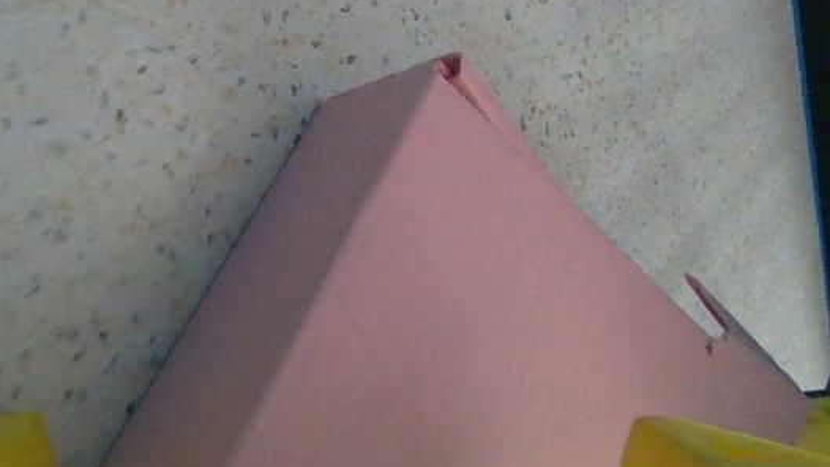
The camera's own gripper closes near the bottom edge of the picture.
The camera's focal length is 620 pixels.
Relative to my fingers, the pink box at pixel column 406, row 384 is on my right.
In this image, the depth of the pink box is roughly 10 centimetres.
